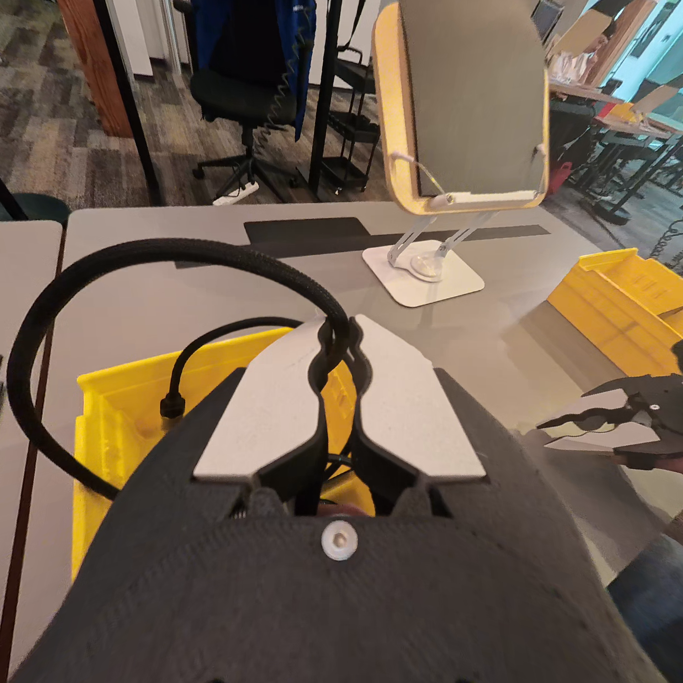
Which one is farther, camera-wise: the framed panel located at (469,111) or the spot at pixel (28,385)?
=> The framed panel located at (469,111).
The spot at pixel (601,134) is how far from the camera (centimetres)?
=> 272.3 cm.
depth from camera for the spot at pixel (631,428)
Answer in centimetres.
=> 31.6 cm.
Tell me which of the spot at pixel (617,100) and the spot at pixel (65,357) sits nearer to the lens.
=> The spot at pixel (65,357).
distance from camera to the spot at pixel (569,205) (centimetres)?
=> 309.7 cm.
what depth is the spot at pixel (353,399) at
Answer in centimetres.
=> 27.5 cm.
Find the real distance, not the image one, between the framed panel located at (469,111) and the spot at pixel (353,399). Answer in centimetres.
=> 42.8 cm.
